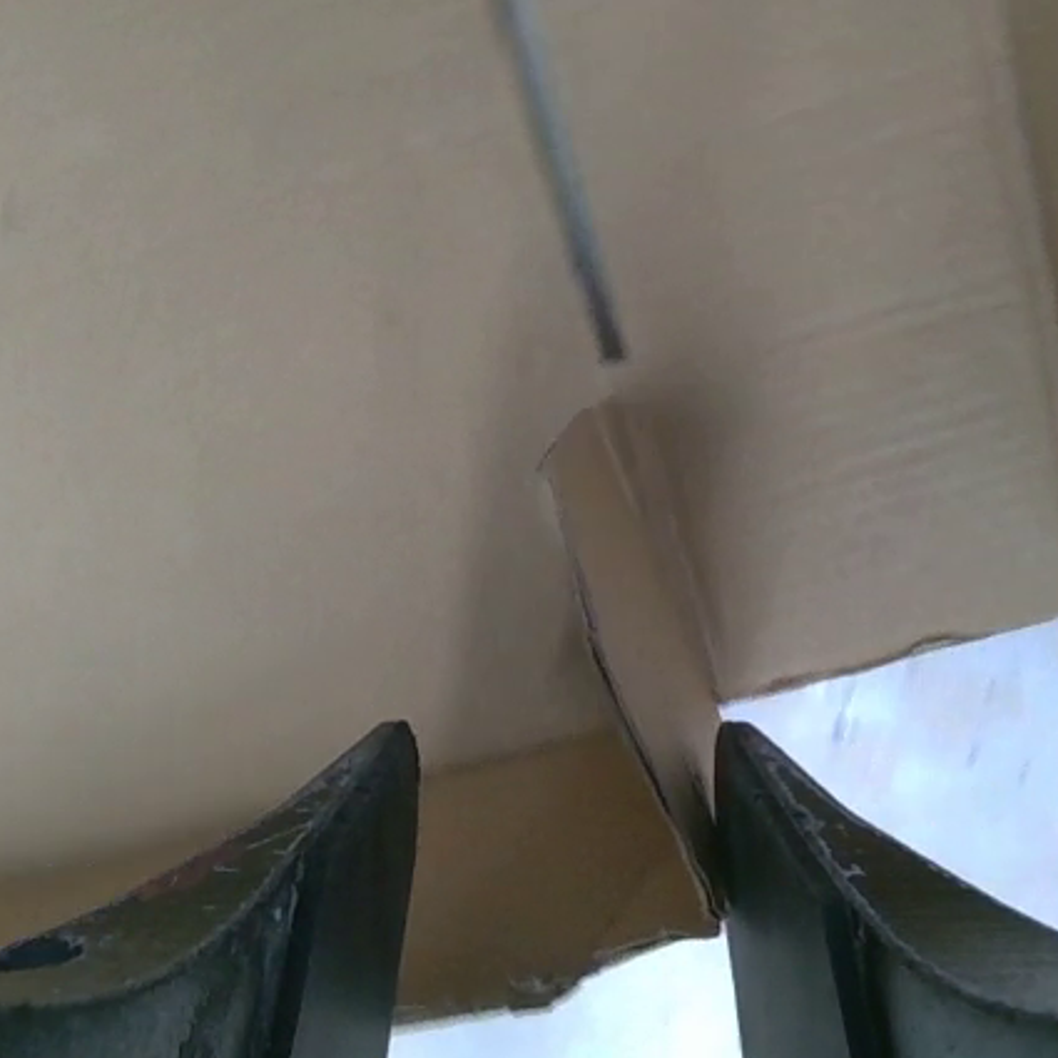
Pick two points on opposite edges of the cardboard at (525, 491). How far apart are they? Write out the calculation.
Physical size: about 12.8 cm
Endpoints: (525, 118), (525, 1001)
Size in pixels = 1001 - 118 = 883 px
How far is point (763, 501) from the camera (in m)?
0.174
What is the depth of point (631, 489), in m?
0.175
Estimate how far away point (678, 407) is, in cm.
17.0
